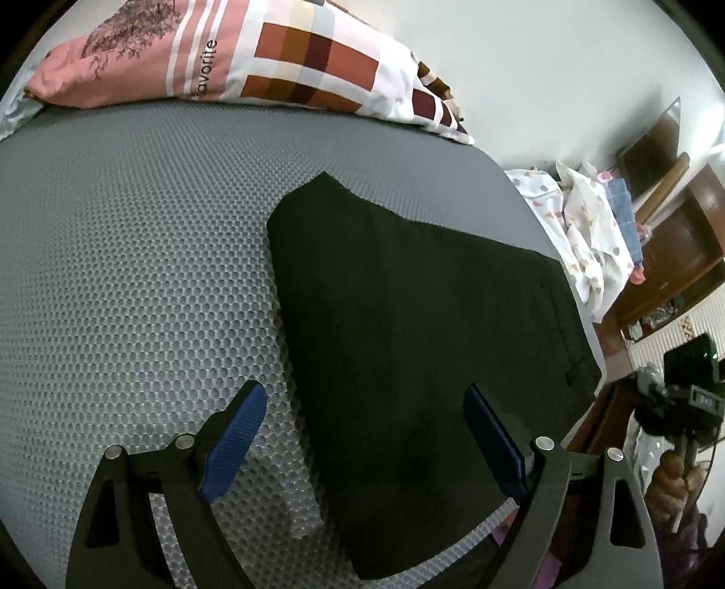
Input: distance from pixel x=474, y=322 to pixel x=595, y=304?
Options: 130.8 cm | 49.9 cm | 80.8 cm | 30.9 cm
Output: 80.8 cm
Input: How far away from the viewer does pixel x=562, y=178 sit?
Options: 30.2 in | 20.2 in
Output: 30.2 in
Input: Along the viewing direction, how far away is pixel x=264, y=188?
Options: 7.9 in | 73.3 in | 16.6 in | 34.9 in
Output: 7.9 in
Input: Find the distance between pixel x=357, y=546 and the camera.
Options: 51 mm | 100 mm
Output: 100 mm
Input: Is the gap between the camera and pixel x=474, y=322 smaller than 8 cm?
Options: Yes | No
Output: No
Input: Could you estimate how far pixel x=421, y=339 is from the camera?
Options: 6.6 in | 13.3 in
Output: 6.6 in
